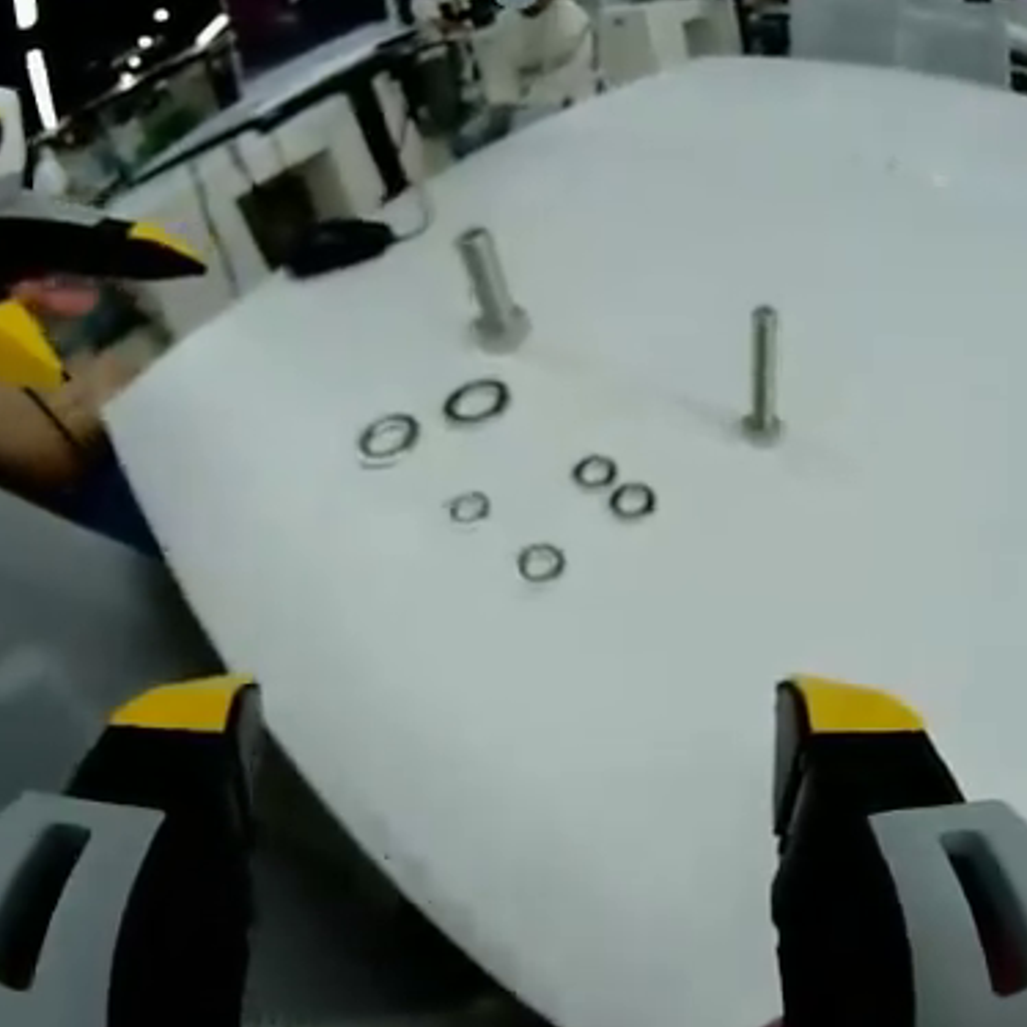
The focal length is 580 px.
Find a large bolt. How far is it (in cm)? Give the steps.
Position in the image: (501, 325)
Edges: (461, 237), (512, 350)
Size in the image = √((512 − 461)² + (350 − 237)²) = 124 px
Actual size ≈ 7.0 cm
Depth = focal length × actual size ÷ size in the image = 580 × 7.0 ÷ 124 = 32.7 cm
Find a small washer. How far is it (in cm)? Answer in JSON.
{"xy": [481, 399], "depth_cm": 30.2}
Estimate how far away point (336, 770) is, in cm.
17.2
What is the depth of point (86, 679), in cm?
22.5
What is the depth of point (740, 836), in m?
0.124
